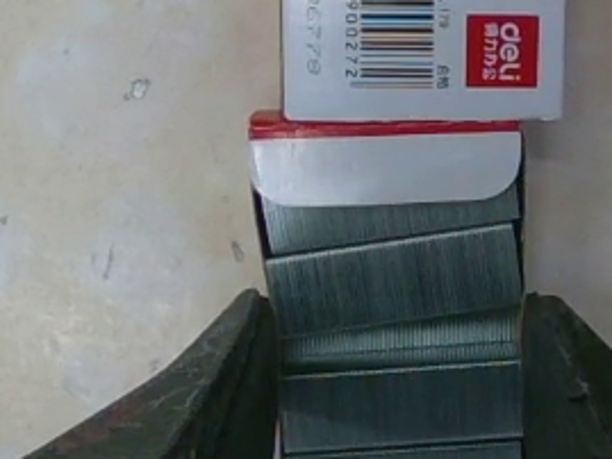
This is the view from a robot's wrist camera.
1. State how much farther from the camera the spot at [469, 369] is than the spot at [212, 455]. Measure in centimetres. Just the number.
5.3
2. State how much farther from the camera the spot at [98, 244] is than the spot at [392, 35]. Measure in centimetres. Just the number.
2.2
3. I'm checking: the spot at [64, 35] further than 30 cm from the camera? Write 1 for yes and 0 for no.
0
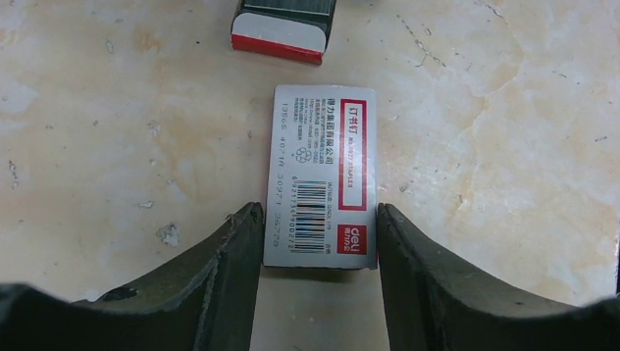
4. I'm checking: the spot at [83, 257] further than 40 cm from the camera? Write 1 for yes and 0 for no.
0
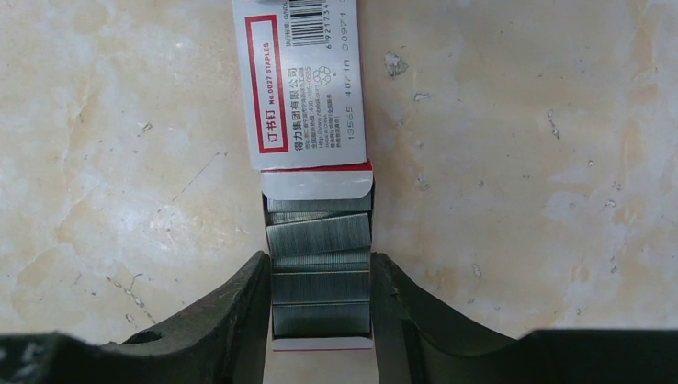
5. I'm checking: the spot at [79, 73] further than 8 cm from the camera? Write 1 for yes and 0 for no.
1
